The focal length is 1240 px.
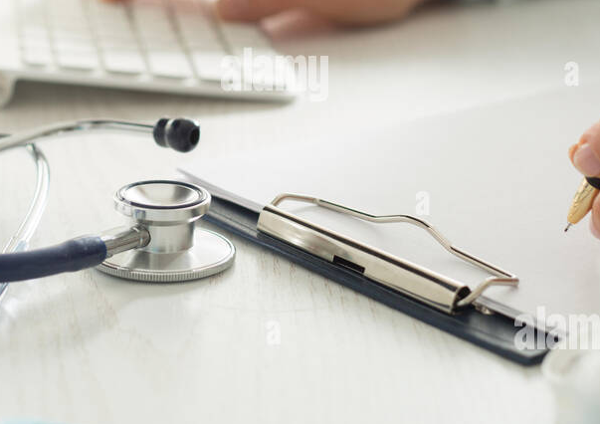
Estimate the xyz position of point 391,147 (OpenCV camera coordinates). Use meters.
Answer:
(0.04, -0.03, 0.59)

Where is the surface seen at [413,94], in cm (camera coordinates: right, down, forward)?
(6, -7, 70)

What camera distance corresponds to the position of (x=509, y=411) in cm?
40

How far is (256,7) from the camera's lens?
0.79m

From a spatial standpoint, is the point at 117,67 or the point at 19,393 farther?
the point at 117,67

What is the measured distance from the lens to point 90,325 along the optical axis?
44 cm

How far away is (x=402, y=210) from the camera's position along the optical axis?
520mm

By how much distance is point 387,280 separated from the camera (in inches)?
18.3

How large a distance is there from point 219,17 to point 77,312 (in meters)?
0.39

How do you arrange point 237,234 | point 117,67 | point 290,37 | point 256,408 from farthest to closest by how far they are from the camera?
point 290,37 → point 117,67 → point 237,234 → point 256,408

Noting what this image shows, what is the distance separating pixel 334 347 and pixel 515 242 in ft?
0.34

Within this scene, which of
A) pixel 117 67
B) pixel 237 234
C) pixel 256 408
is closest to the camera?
pixel 256 408

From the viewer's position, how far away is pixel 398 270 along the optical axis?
18.2 inches

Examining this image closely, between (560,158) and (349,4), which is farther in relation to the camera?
(349,4)

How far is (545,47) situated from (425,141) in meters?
0.23

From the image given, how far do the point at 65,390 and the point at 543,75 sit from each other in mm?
420

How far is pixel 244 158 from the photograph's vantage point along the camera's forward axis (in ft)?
1.86

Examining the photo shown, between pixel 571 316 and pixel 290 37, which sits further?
pixel 290 37

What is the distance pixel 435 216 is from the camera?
0.51 m

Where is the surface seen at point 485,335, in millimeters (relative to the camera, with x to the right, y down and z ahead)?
(63, 42, 432)

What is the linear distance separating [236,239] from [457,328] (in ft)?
0.38

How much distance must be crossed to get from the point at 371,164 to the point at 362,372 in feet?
0.55

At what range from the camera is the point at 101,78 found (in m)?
0.67
